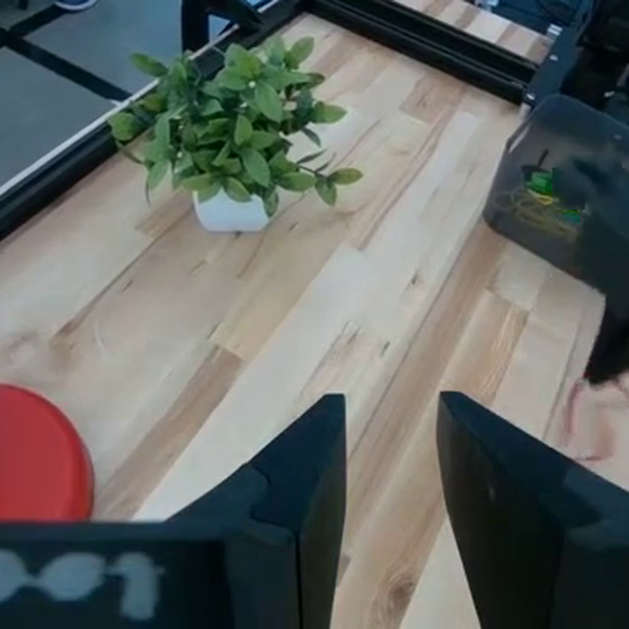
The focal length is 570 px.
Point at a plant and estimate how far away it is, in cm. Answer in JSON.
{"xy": [215, 123], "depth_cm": 38.5}
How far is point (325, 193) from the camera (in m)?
0.44
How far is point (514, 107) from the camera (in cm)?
68.3
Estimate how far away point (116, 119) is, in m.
0.42
